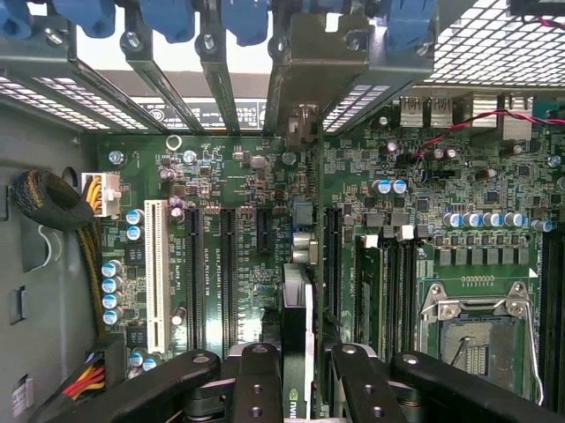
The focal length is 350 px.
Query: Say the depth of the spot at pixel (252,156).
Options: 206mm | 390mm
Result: 206mm
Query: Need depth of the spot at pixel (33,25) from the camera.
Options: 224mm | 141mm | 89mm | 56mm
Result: 89mm
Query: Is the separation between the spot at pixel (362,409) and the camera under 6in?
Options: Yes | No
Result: Yes
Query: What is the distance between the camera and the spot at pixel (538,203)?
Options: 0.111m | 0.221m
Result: 0.221m
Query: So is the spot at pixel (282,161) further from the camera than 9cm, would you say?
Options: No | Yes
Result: Yes
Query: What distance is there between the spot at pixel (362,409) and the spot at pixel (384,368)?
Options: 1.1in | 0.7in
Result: 1.1in
